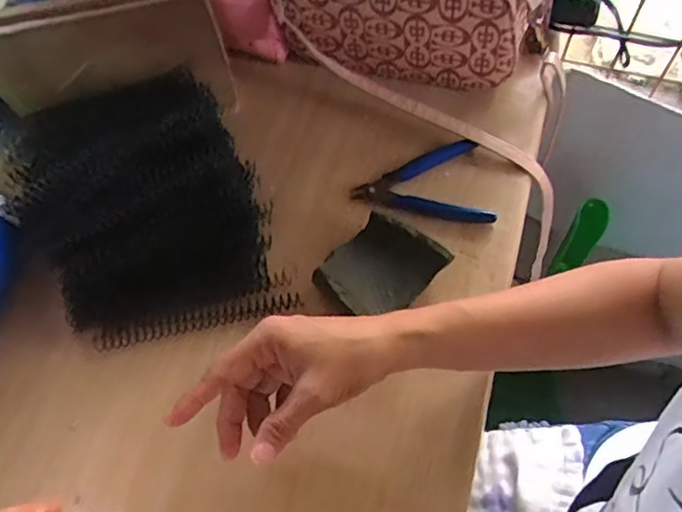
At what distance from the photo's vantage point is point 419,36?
516 mm

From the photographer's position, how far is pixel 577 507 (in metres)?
0.49

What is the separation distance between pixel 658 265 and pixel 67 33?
498mm

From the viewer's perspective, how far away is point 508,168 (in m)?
0.52

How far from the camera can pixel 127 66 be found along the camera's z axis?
54.8cm

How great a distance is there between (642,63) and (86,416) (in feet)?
2.25

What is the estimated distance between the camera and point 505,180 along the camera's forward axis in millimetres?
523

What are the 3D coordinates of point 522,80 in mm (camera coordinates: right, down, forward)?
(186, -179, 584)

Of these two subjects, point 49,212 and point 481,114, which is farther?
point 481,114

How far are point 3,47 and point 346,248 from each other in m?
0.33

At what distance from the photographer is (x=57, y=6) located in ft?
1.64

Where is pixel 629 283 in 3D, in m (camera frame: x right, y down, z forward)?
(0.197, 0.019, 0.387)

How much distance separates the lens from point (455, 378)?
0.43 meters

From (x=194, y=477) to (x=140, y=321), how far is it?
0.13m

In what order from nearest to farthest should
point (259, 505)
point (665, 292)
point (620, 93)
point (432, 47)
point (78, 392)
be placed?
point (665, 292), point (259, 505), point (78, 392), point (432, 47), point (620, 93)

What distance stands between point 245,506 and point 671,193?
658 mm

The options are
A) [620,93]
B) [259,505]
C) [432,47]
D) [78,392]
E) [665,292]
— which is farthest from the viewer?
[620,93]

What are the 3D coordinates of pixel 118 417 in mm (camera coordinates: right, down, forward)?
(-165, 120, 454)

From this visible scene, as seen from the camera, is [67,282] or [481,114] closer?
[67,282]

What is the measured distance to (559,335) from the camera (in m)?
0.39

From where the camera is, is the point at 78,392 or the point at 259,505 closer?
the point at 259,505

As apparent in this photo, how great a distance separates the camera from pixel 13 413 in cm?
46.9

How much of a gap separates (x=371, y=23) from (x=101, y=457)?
1.355 ft
